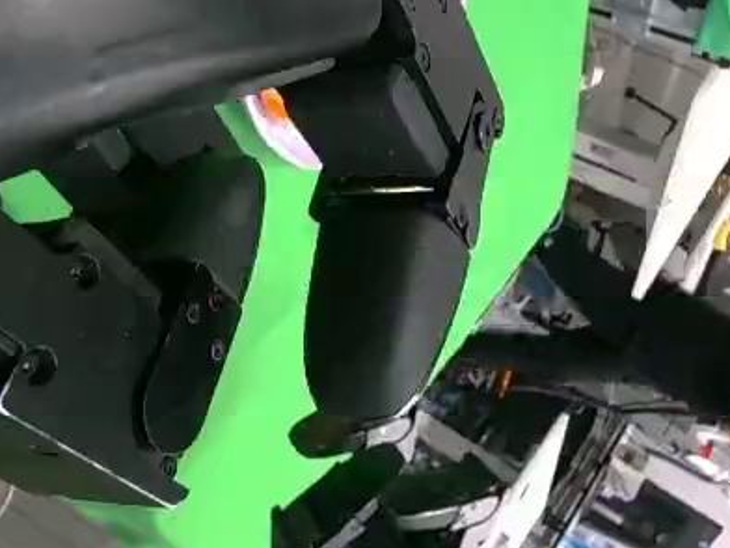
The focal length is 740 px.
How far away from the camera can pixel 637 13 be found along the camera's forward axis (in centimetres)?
103.8

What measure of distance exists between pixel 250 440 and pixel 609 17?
2.911 feet

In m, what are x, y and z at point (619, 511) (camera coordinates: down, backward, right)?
(0.985, -3.030, 1.052)

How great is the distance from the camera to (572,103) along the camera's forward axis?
2.532ft

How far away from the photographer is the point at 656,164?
1.269m

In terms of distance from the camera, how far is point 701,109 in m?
1.091

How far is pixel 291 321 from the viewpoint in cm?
49.6

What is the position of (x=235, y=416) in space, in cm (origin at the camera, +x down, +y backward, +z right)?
(9.3, -49.1, -8.4)

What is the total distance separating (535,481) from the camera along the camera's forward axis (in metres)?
1.704

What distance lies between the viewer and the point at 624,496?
301.4 centimetres

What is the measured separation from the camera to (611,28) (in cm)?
109.8

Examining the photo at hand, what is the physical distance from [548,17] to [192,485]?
47.2cm

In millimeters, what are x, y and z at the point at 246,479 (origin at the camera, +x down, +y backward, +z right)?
(149, -542, -85)

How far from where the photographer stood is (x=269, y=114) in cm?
36.4
